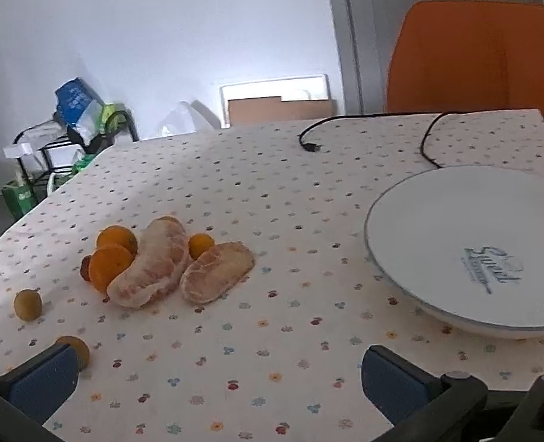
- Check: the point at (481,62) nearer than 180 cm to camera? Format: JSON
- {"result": true}
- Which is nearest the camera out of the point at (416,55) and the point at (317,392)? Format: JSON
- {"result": "point at (317,392)"}
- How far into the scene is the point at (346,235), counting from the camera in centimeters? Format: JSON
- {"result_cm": 38.0}
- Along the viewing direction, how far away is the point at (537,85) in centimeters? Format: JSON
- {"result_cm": 69.7}
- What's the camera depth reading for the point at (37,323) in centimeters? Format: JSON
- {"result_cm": 33.5}
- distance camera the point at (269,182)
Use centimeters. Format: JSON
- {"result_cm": 49.2}
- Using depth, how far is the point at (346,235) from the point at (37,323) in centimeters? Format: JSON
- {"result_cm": 27.8}
